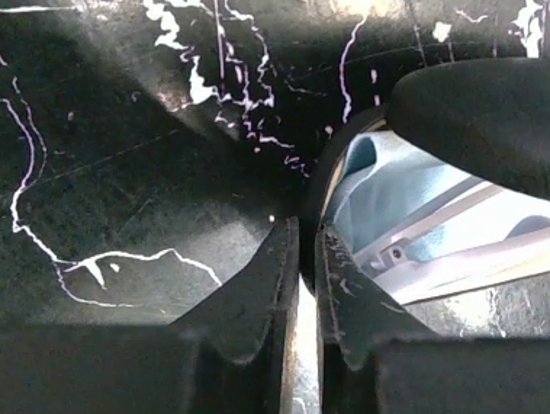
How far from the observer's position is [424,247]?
15.4 cm

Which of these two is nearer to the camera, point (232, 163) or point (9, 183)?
point (9, 183)

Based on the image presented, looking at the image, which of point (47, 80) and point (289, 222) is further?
point (289, 222)

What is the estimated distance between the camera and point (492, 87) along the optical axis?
116 millimetres

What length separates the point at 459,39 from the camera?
16.8cm

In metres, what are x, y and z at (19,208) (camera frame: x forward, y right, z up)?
(0.133, -0.058, 0.000)

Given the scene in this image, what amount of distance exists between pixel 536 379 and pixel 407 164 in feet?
0.40

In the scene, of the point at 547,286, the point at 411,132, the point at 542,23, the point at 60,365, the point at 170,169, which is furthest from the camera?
the point at 547,286

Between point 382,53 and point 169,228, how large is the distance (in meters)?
0.08

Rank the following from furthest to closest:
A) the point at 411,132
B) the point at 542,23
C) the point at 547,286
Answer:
1. the point at 547,286
2. the point at 542,23
3. the point at 411,132

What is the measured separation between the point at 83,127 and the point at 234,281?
0.06 meters

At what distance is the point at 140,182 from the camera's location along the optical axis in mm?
143

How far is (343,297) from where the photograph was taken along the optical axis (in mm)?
95

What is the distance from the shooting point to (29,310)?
144 millimetres

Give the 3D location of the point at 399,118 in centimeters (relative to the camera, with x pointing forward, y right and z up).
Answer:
(12.5, 2.8, 2.0)

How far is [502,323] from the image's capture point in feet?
0.78

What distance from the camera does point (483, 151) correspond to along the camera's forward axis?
0.10 m

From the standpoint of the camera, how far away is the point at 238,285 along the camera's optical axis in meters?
0.10

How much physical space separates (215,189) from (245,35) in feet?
0.14

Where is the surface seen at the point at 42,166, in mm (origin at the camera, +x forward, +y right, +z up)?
(131, -52, 9)

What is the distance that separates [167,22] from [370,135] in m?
0.06

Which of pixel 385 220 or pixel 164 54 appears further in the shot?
pixel 385 220

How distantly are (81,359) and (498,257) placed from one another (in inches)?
5.58
